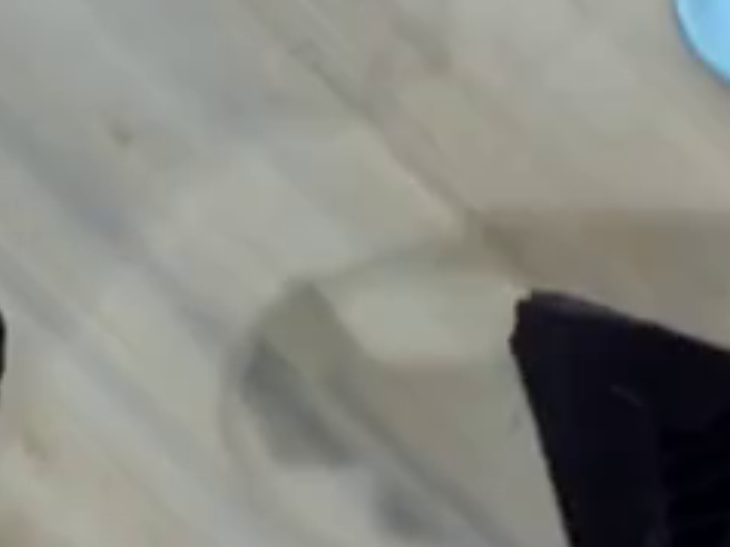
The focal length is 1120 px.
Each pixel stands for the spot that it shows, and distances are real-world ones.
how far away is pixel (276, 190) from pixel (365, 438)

about 110 mm

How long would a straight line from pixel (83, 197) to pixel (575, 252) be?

about 204 mm

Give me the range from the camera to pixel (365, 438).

about 469 mm

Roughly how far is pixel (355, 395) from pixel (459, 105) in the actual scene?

about 126 mm

